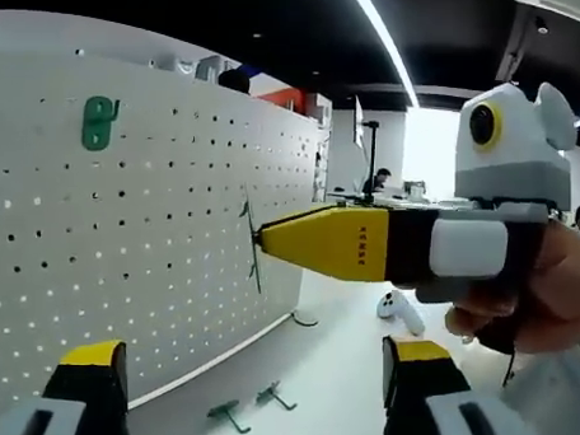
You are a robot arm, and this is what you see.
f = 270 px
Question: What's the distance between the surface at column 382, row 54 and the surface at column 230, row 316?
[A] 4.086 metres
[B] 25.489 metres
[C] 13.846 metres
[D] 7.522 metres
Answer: A

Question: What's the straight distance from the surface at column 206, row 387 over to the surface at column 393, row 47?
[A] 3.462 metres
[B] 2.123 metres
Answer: A

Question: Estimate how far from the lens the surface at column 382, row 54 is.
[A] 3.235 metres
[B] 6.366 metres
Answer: A

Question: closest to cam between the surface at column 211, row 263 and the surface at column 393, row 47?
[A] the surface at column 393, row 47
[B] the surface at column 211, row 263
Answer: B

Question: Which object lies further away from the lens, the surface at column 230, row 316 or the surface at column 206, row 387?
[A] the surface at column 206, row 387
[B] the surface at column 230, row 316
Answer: B

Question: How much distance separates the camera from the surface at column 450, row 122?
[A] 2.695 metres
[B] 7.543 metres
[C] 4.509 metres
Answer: C

